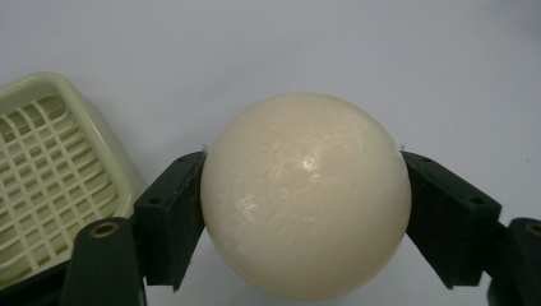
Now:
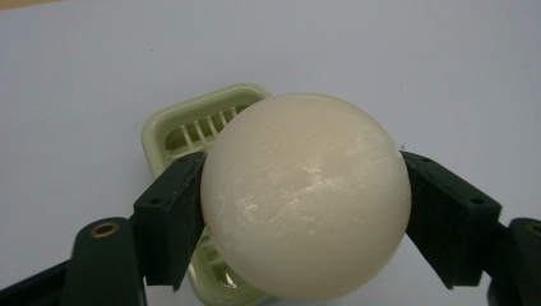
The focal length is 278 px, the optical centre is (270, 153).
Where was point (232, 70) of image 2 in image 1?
[59, 65]
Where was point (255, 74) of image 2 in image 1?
[84, 64]
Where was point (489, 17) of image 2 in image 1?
out of view
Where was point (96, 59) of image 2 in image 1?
out of view
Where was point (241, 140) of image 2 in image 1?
moved
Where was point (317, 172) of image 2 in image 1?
moved
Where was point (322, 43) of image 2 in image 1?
[159, 20]
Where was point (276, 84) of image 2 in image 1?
[105, 71]
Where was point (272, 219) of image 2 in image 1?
moved
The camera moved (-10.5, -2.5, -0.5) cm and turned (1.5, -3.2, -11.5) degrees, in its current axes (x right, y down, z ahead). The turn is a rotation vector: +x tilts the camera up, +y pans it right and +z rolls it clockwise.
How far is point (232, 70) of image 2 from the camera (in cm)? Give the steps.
In image 1: (59, 65)
Lens distortion: small
Without the rotation = (59, 65) rotated by (-1.5, 3.2, 11.5) degrees = (104, 39)
Disparity in x = 104 - 232 = -128 px
Pixels from centre = 104 - 270 = -166 px
Depth = (focal length * move right - pixels from centre * move ahead) / disparity = (278 * (-10.5) - (-166) * (-0.5)) / (-128) = (-2919 - 83) / (-128) = -3002 / (-128) = 23.5 cm
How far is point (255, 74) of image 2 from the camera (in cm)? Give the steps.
In image 1: (84, 64)
Lens distortion: small
Without the rotation = (84, 64) rotated by (-1.5, 3.2, 11.5) degrees = (127, 42)
Disparity in x = 127 - 255 = -128 px
Pixels from centre = 127 - 270 = -143 px
Depth = (focal length * move right - pixels from centre * move ahead) / disparity = (278 * (-10.5) - (-143) * (-0.5)) / (-128) = (-2919 - 71.5) / (-128) = -2990.5 / (-128) = 23.4 cm
